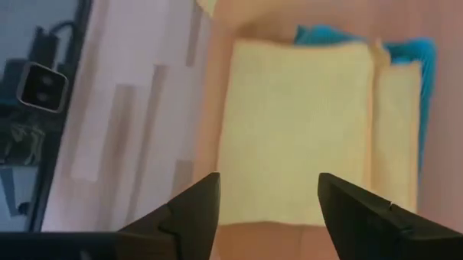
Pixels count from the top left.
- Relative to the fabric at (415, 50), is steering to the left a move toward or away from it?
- Away from
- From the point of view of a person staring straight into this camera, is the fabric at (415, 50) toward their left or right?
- Left
